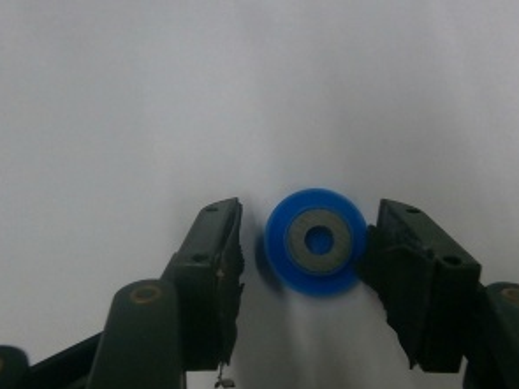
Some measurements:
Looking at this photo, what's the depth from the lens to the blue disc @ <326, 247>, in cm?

10.0 cm.

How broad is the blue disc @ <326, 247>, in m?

0.026 m.

